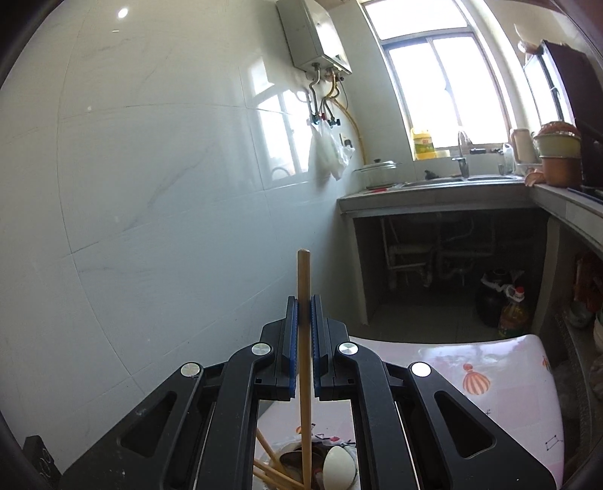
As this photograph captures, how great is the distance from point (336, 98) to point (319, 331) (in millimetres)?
1409

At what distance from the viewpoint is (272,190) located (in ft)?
2.543

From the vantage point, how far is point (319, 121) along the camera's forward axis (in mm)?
998

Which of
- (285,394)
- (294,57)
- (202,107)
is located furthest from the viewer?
(294,57)

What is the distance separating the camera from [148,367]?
405mm

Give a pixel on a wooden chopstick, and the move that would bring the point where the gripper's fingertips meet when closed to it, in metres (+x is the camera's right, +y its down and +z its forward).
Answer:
(304, 339), offset (-0.003, 0.012, -0.012)

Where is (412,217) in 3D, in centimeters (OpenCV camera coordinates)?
(52.3, -15.5, 107.3)

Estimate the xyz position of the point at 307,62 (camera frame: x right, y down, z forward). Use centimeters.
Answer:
(-0.2, -88.0, 84.1)

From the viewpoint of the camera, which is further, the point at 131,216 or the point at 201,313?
the point at 201,313

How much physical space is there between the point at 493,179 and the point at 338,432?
47.48 inches

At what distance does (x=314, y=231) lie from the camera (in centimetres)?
96.9

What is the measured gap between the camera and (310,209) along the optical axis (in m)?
0.949

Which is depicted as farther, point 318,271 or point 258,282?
point 318,271

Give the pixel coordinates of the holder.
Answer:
(302, 464)

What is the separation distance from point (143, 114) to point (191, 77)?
0.205m

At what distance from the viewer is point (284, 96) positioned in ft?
2.701

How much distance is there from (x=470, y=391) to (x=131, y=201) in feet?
2.618

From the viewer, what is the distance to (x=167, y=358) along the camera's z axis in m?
0.450

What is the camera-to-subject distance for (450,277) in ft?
4.005
